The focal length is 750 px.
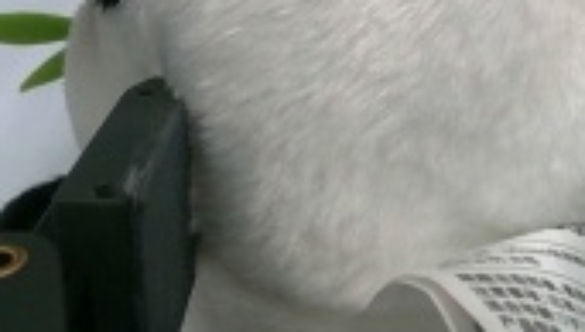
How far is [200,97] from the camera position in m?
0.103

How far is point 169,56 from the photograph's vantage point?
0.106 m

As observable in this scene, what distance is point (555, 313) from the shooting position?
0.082m

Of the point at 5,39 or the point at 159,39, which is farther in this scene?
the point at 5,39

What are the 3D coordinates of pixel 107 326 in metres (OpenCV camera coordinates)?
(-0.018, 0.016, 0.077)

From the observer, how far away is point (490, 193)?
0.105 metres

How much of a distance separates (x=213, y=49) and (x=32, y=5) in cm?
21.7

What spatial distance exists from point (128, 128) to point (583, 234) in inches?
2.15

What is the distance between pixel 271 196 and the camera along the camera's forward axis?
0.111 meters

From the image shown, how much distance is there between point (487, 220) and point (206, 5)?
0.167 feet

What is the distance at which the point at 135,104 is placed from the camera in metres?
0.091

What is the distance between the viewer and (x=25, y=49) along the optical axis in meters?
0.284

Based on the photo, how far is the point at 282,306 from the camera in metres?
0.116

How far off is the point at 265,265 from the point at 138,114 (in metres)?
0.035

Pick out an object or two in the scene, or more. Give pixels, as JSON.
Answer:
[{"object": "green leaf", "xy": [15, 29]}]

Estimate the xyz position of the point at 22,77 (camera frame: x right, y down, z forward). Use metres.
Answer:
(-0.099, -0.033, 0.276)

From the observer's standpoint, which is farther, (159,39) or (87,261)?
(159,39)
